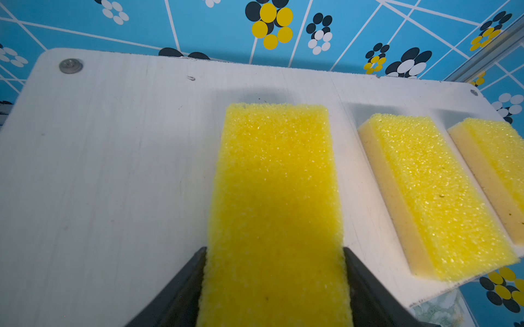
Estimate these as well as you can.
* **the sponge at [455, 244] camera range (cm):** 12
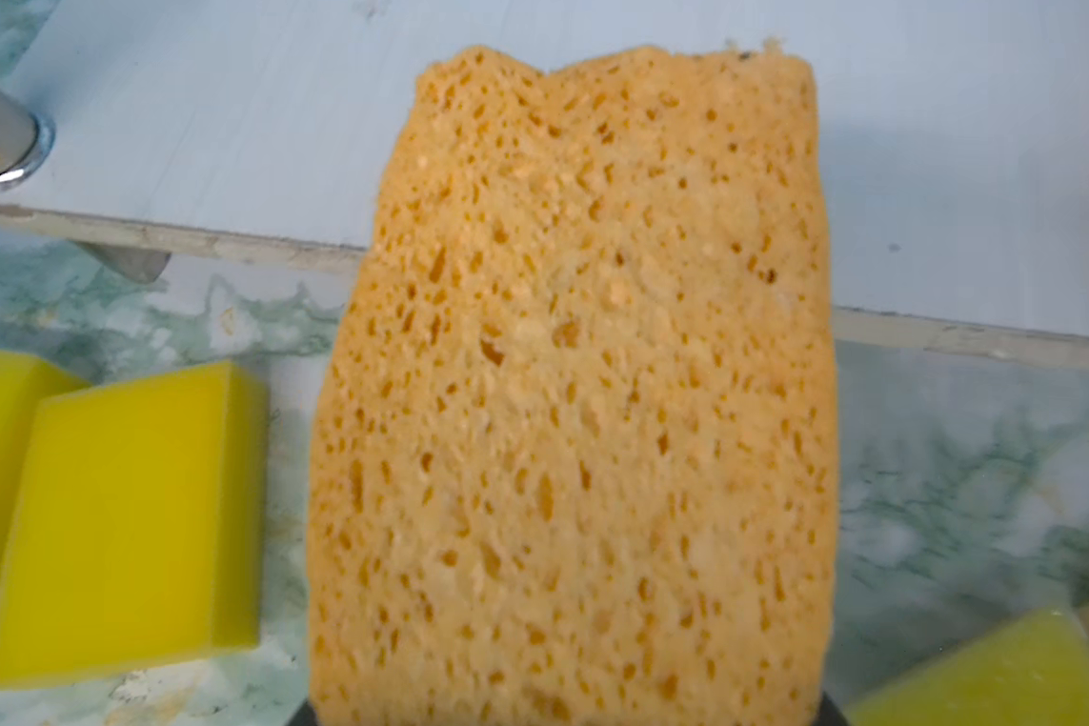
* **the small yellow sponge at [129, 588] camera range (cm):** 19
